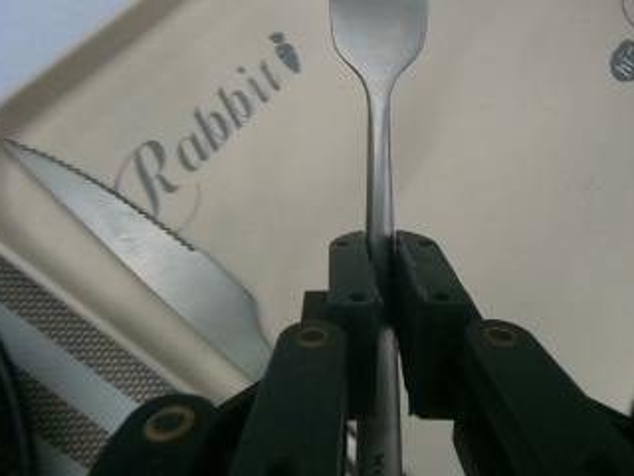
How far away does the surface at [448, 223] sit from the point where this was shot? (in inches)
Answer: 7.1in.
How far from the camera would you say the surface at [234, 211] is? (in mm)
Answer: 164mm.
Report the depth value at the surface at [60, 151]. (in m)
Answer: 0.156m.
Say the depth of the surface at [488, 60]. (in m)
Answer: 0.208m.
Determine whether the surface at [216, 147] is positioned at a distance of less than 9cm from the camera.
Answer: No.
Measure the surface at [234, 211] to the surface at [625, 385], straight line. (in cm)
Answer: 18.4cm.
